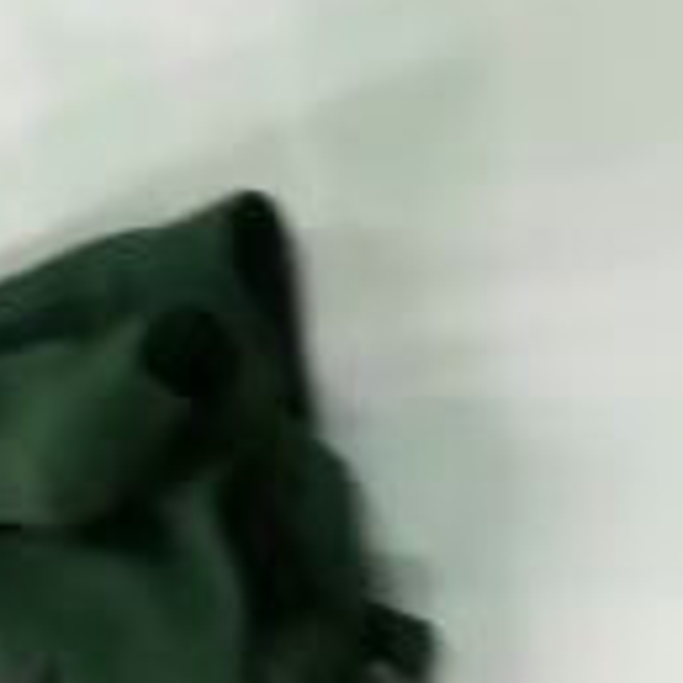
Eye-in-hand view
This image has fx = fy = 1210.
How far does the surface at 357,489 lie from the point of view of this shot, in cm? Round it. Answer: The surface at 357,489 sits about 26 centimetres away.
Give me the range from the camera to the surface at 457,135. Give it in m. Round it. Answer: The camera is 0.23 metres from the surface at 457,135.
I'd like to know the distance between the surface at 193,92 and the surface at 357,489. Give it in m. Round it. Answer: Close to 0.09 metres.
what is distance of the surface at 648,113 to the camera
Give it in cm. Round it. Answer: Its depth is about 21 centimetres.
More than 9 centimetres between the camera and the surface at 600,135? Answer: Yep
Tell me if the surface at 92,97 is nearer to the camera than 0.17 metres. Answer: Nope
